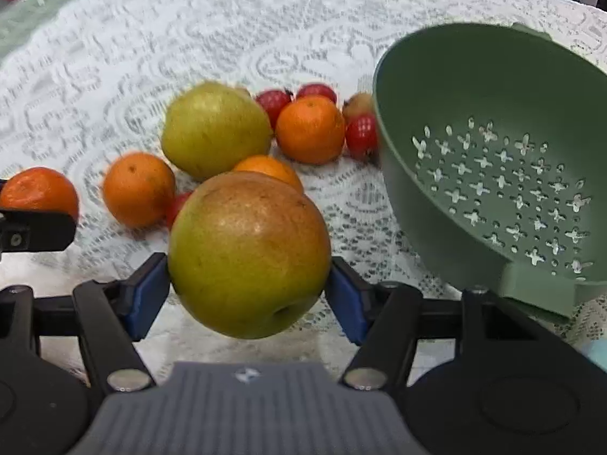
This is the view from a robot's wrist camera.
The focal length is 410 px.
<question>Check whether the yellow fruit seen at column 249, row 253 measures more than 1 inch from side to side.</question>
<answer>Yep.</answer>
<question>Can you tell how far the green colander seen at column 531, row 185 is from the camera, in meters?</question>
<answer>0.236 meters.</answer>
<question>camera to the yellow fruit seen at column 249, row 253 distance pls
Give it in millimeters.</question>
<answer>112 millimeters, roughly.</answer>
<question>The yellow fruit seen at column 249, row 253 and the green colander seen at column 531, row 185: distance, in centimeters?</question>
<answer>They're about 23.6 centimeters apart.</answer>
